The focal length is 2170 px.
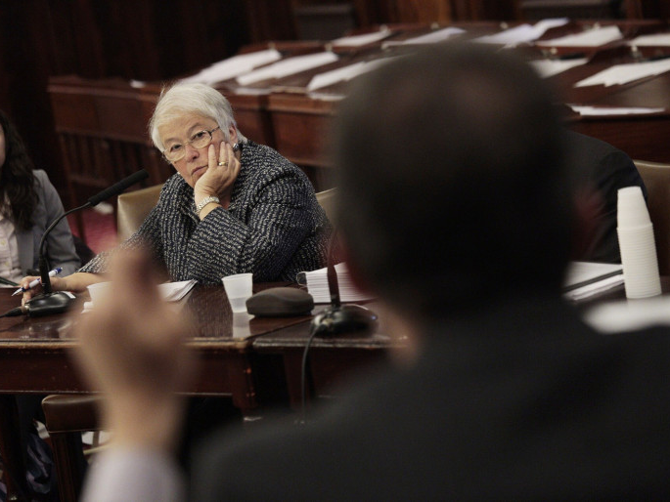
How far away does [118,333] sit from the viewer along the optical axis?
5.76 ft

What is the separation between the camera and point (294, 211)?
580 cm

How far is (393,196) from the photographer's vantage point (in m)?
1.56

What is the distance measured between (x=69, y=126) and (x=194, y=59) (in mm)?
4778

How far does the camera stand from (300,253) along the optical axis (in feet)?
19.2

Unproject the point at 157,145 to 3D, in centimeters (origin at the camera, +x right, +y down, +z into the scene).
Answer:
(-51, -31, 629)

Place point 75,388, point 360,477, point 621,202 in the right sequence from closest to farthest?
point 360,477 → point 621,202 → point 75,388

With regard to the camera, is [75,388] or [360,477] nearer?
[360,477]

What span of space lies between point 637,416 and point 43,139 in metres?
17.3

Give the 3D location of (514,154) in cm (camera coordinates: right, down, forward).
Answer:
(13, -7, 153)

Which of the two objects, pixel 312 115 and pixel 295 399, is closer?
pixel 295 399

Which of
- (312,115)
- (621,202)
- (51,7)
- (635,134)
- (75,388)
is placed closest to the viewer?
(621,202)

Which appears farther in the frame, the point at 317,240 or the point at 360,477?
the point at 317,240

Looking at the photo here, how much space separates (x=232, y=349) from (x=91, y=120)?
1017 centimetres

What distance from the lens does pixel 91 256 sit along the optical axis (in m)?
7.88

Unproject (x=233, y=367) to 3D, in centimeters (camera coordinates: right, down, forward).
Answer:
(-21, 25, 457)

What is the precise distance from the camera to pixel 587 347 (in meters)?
1.51

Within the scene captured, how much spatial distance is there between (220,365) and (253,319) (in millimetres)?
251

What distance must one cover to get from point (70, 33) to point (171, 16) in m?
1.36

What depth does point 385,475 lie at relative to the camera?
149cm

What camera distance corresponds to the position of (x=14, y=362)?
526 centimetres

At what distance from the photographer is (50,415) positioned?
5.88m

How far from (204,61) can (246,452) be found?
1863 cm
